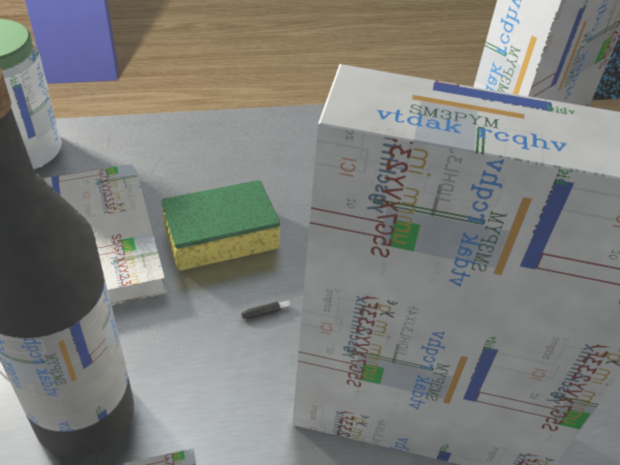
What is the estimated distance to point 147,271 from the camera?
23.45 inches

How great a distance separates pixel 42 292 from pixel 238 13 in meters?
2.244

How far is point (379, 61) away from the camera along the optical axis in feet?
7.439

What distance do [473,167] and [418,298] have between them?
102 millimetres

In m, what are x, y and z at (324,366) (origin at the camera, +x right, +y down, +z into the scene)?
(0.010, 0.092, 0.457)

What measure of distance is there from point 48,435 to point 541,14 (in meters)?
0.528

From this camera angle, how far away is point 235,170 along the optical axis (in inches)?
28.87

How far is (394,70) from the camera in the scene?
2.234 metres

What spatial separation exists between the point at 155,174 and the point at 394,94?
435 mm

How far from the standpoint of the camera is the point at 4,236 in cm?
34.8

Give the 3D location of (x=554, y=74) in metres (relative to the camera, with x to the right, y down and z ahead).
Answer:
(0.239, -0.155, 0.655)

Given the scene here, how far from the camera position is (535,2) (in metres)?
0.590

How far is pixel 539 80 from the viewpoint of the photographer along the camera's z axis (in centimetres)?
63.8

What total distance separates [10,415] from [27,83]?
317mm

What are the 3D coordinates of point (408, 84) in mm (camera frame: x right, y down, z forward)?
(51, -76, 346)

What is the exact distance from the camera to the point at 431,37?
2405mm

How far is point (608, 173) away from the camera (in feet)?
0.997
